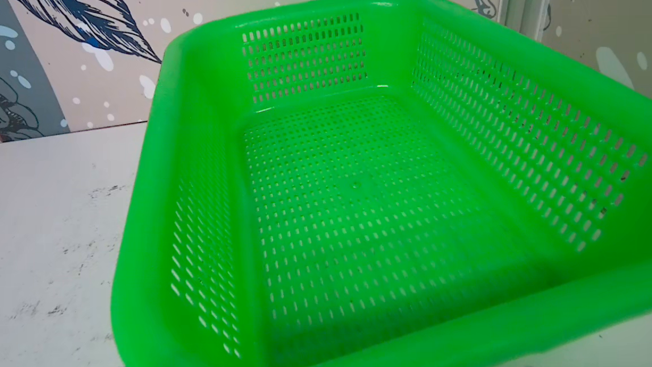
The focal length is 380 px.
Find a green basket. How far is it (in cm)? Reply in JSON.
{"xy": [414, 201], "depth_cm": 29.6}
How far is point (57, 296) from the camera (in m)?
0.267
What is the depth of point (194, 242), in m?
0.193
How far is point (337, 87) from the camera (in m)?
0.409
